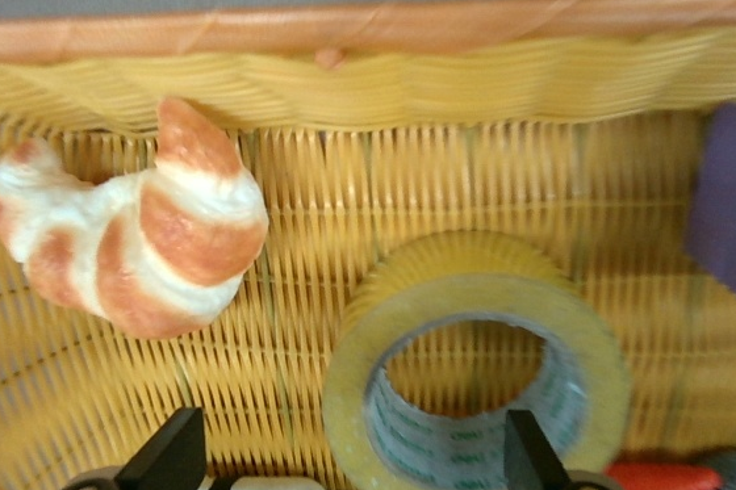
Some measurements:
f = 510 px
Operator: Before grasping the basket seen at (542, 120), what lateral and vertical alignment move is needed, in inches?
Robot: right 2.8 inches / up 4.3 inches
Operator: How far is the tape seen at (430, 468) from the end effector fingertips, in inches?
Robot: approx. 2.5 inches
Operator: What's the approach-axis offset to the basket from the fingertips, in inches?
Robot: approx. 1.6 inches
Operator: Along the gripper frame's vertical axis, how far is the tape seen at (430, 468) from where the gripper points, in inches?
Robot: down 1.4 inches
